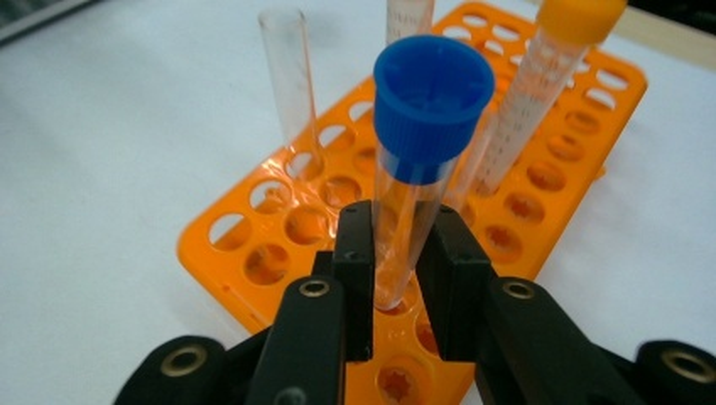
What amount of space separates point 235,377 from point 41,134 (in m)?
0.272

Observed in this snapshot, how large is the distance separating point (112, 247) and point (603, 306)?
261 millimetres

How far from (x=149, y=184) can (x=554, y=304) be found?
0.744 ft

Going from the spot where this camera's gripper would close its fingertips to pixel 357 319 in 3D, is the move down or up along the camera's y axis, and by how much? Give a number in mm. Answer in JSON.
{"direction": "down", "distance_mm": 17}

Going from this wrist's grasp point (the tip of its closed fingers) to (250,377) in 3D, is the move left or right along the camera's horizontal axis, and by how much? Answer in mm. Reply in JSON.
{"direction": "left", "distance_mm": 27}

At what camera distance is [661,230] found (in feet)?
0.683

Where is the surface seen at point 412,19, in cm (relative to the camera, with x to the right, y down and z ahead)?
(1.6, -5.2, 10.4)

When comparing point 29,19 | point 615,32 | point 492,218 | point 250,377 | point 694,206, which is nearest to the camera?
point 250,377

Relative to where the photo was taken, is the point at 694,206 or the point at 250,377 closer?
the point at 250,377

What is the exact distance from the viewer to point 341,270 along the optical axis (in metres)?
0.072

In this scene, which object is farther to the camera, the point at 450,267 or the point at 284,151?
the point at 284,151

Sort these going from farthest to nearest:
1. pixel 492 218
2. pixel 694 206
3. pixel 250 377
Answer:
1. pixel 694 206
2. pixel 492 218
3. pixel 250 377

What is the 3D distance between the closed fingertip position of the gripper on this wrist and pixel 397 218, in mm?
45

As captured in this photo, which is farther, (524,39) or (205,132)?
(205,132)

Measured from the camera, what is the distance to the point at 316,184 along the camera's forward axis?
6.48 inches

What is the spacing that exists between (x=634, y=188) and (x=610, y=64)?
76 millimetres

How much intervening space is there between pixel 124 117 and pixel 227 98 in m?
0.070

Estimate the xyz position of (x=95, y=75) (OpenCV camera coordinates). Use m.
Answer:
(-0.196, -0.095, 0.273)

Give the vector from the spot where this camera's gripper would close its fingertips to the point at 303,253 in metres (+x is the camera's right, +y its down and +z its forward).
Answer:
(-0.031, 0.014, 0.034)

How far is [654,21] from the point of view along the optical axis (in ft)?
1.158

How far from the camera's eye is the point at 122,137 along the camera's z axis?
0.789ft

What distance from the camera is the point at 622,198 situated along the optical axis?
21.9cm

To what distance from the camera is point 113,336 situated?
175 mm

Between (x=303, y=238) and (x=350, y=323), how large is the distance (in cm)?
8.2

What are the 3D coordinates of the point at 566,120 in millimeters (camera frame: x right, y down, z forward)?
(109, -43, 190)

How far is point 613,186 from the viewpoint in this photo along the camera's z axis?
8.81 inches

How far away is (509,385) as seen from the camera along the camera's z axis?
6.2cm
